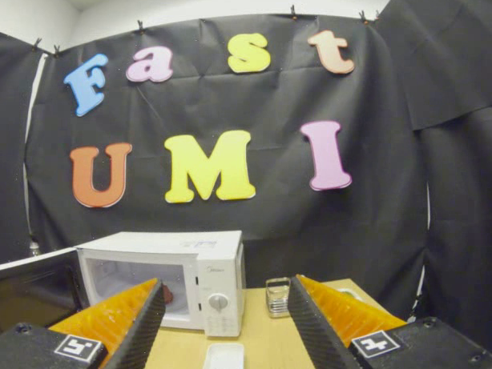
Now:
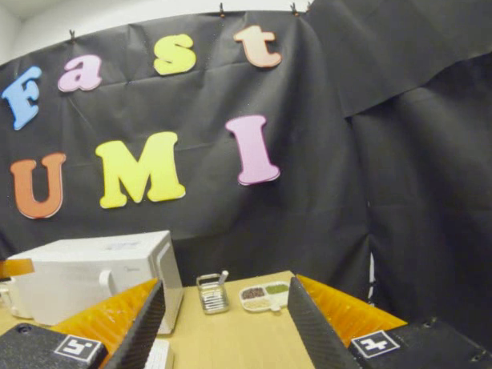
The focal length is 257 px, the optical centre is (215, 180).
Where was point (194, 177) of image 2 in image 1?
[265, 178]
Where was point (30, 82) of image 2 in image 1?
[96, 69]
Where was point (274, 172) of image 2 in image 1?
[346, 179]
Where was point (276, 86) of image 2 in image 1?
[350, 93]
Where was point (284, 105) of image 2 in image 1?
[357, 113]
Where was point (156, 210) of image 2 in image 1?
[224, 209]
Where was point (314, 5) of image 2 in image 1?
[383, 15]
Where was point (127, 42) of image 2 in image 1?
[199, 37]
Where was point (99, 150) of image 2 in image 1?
[168, 143]
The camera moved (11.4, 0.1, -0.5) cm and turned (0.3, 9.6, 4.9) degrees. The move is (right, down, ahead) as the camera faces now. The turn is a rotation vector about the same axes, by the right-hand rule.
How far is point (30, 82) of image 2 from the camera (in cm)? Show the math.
In image 1: (96, 69)
Lens distortion: too large to triangulate
Depth by eye ≈ 95.2 cm
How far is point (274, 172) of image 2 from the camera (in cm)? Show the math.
In image 1: (346, 179)
Lens distortion: too large to triangulate
Depth by eye ≈ 97.1 cm
